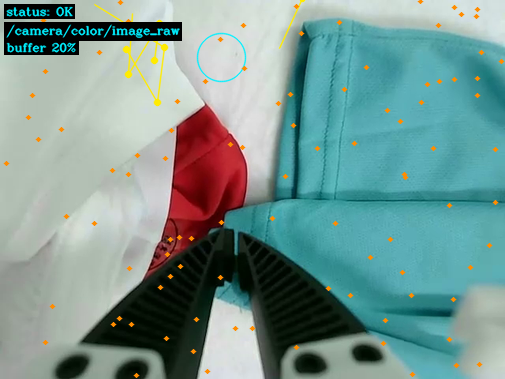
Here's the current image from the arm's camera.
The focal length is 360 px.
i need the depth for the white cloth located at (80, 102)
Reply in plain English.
From where the picture was taken, the white cloth located at (80, 102) is about 123 millimetres away.
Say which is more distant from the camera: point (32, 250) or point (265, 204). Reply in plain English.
When point (32, 250) and point (265, 204) are compared by camera distance, the farther is point (265, 204).
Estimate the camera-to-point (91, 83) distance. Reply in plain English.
From where the picture was taken, point (91, 83) is about 125 millimetres away.
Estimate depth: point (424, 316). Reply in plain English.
Along the camera's viewing axis, point (424, 316) is 179 millimetres out.
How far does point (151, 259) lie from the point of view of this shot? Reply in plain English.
Relative to the camera, point (151, 259) sits at a depth of 153 millimetres.
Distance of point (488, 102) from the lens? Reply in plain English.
Point (488, 102) is at a depth of 170 millimetres.
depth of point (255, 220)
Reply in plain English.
Point (255, 220) is at a depth of 168 millimetres.
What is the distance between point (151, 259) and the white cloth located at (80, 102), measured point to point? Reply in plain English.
The actual distance between point (151, 259) and the white cloth located at (80, 102) is close to 69 millimetres.
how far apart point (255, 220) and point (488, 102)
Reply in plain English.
In the real scene, point (255, 220) and point (488, 102) are separated by 124 millimetres, point to point.
